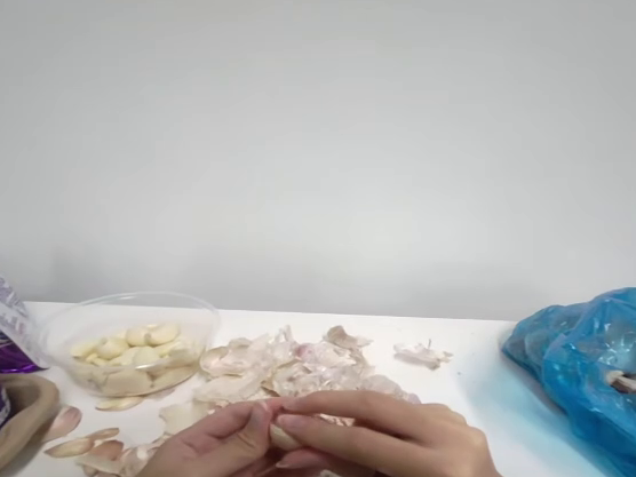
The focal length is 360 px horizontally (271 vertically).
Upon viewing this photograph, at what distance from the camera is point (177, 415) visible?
0.871 feet

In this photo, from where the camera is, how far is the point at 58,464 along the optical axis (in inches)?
8.58

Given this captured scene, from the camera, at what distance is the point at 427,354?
0.376 metres

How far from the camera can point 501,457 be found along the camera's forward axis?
0.814ft

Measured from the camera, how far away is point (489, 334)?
445 millimetres

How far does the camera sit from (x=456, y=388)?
1.070ft

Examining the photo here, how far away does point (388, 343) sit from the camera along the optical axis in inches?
15.72

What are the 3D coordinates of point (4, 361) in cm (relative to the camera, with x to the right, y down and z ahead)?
(-26.9, 14.3, 30.8)

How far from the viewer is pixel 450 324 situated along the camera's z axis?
18.33 inches

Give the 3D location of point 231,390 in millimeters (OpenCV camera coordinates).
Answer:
(-72, 168, 280)

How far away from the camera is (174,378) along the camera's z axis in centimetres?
29.2
